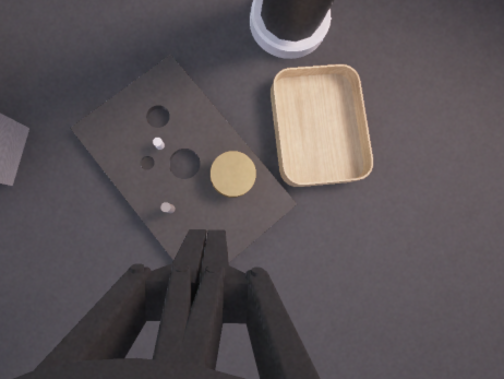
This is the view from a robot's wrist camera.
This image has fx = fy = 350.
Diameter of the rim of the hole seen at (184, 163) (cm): 3.3
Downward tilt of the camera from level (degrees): 82
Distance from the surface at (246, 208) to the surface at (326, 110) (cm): 14.2
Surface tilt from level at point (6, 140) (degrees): 90
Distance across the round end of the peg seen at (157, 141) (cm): 0.9
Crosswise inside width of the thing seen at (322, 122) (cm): 9.1
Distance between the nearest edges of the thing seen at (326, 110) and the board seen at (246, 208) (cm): 0.8
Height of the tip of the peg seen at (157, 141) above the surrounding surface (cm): 1.7
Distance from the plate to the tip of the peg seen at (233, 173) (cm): 2.0
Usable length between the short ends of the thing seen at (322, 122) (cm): 12.3
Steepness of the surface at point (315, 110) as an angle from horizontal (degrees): 0
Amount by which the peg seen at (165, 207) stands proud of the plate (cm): 3.7
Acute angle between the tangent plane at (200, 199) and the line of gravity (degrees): 90
